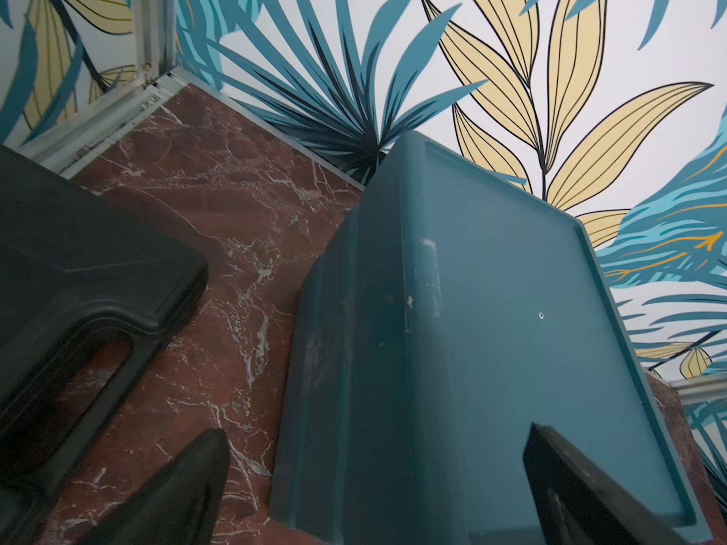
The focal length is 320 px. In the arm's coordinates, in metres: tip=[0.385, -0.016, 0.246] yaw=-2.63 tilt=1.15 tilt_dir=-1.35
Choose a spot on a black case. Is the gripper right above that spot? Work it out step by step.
Black case: pixel (50, 273)
Where the gripper would land: (226, 471)
Offset right in the picture ≈ -0.145 m
Offset up in the picture ≈ 0.099 m
Picture right, in the arm's axes = (cos(yaw), sin(yaw)) = (cos(-2.63), sin(-2.63)) = (-0.872, -0.490)
Picture up, in the arm's axes = (-sin(yaw), cos(yaw)) = (0.490, -0.872)
Move = offset right × picture right + offset up × picture up = -0.145 × (-0.872, -0.490) + 0.099 × (0.490, -0.872) = (0.175, -0.015) m
Goal = tip + move = (0.385, -0.016) + (0.175, -0.015) = (0.560, -0.031) m
Distance to move = √(0.175² + (-0.015)²) = 0.176 m
Lined up (within 0.02 m)? 0.176 ≥ 0.02, so no
